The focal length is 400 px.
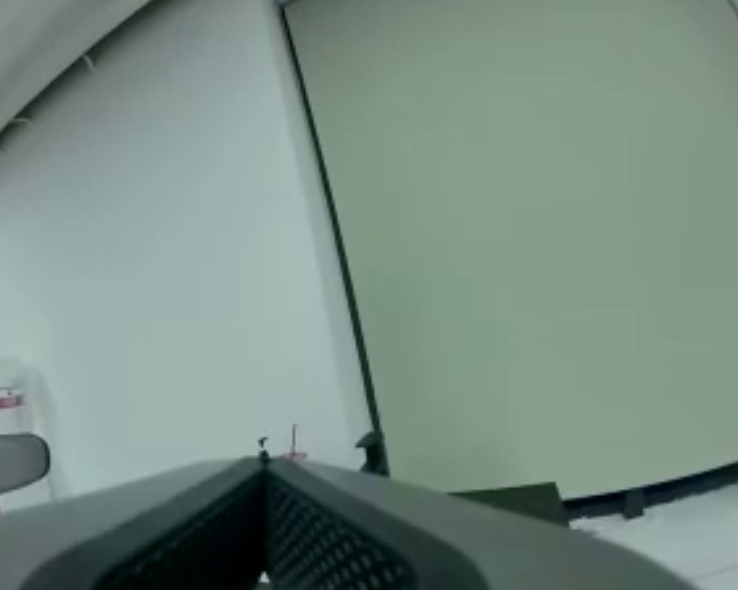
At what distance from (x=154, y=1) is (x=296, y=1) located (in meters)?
0.672

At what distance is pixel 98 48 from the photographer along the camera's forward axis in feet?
4.521

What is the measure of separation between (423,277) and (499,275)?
217 millimetres

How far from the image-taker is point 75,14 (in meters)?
1.224

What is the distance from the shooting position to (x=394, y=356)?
1217mm

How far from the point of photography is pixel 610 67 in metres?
1.015

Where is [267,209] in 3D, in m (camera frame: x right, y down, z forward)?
(-0.306, -0.265, 1.163)

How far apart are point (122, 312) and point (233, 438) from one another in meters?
0.656

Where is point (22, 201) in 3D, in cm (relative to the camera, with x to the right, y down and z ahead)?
(-178.7, -48.3, 151.5)

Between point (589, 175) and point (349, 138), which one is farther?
point (349, 138)

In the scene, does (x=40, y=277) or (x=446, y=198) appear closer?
(x=446, y=198)

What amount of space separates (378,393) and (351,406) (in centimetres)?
11.4

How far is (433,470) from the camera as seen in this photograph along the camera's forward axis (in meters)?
1.182

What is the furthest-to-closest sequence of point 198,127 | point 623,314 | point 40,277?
point 40,277
point 198,127
point 623,314

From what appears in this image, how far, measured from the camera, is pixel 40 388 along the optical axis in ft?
4.762

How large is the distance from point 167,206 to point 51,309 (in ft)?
2.776

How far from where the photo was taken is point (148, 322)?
1273 millimetres

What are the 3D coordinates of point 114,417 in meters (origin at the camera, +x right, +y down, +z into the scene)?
(-0.981, 0.511, 1.318)

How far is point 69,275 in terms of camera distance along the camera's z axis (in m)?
1.397

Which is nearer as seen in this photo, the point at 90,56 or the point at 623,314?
the point at 623,314

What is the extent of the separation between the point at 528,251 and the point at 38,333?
6.745 ft

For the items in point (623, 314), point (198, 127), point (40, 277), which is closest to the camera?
point (623, 314)

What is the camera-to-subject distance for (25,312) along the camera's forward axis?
1.489 metres
